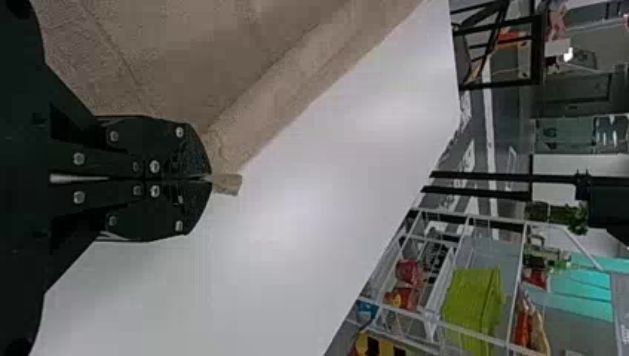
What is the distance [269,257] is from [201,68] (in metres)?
0.206

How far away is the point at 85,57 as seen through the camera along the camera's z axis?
0.704 feet

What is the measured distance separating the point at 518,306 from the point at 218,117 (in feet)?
4.870

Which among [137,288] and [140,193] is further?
[137,288]

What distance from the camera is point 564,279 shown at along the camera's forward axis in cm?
188.7

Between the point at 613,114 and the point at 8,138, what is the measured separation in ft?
38.316

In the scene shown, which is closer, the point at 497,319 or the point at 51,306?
the point at 51,306

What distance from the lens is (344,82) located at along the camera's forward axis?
465 millimetres

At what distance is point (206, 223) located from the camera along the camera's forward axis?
0.295 meters

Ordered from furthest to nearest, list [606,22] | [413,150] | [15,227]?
[606,22] → [413,150] → [15,227]

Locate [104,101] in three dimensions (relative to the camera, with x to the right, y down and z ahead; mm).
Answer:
(-152, -53, 226)

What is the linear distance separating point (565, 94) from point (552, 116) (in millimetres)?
684

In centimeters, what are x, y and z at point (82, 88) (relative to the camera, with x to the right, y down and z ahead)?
(-15.9, -6.0, 21.4)

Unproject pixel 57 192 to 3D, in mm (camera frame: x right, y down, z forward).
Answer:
(-92, 5, 112)

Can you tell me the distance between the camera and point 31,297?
8.7 centimetres

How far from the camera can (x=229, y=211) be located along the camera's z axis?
314 millimetres

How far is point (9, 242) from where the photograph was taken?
8.3cm

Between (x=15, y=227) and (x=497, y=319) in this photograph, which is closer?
(x=15, y=227)

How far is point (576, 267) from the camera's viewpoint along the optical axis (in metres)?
1.589

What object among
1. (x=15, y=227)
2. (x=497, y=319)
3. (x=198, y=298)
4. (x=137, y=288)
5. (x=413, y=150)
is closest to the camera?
(x=15, y=227)

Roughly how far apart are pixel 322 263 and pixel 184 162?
0.948ft

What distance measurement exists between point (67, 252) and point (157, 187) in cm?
5.1

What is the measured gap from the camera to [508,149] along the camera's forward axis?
6.803 m
